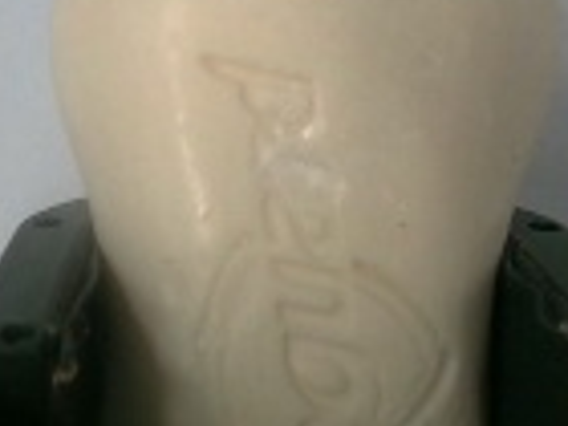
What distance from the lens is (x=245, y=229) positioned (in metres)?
0.068

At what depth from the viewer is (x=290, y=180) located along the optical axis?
67 mm

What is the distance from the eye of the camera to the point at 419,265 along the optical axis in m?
0.071

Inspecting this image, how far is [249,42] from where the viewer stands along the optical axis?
67mm

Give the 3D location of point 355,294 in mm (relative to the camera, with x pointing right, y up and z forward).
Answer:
(5, -6, 69)

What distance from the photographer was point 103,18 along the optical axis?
0.072 m

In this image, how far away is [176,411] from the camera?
71 millimetres

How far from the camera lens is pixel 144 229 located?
0.071m

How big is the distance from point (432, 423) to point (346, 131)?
25mm

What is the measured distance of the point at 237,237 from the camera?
6.8cm

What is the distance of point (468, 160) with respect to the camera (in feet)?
0.236

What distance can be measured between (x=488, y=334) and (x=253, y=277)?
26 mm

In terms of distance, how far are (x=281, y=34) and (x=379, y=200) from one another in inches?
0.57

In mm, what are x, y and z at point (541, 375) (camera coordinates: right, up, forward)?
(21, -14, 76)

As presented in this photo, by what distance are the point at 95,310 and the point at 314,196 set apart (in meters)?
0.023

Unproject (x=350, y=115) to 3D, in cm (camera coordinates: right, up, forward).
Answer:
(0.5, 0.7, 6.7)
